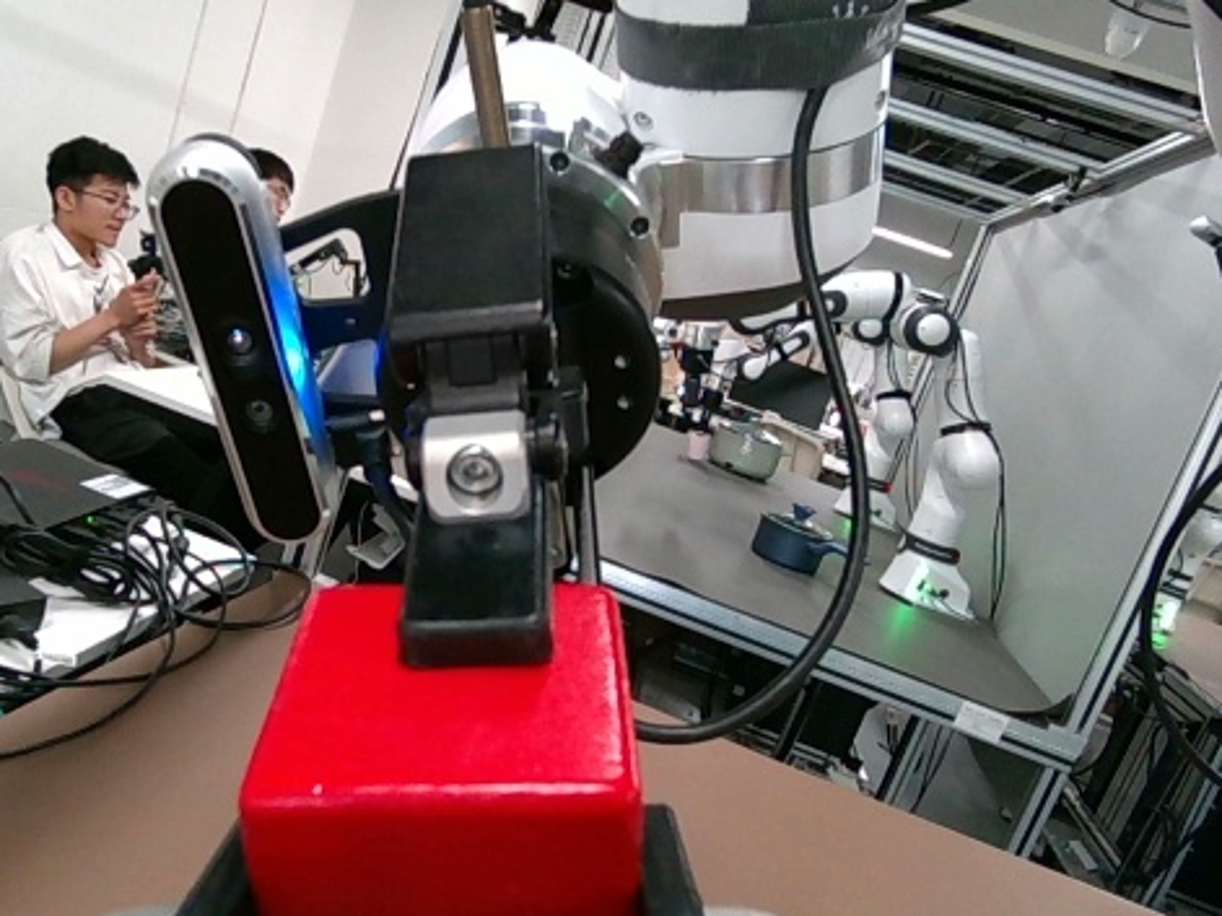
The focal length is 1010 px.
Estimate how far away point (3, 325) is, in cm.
237.5
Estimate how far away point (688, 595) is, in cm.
178.2
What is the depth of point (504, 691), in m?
0.133
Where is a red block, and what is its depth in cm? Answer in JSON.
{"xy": [439, 821], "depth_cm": 11.7}
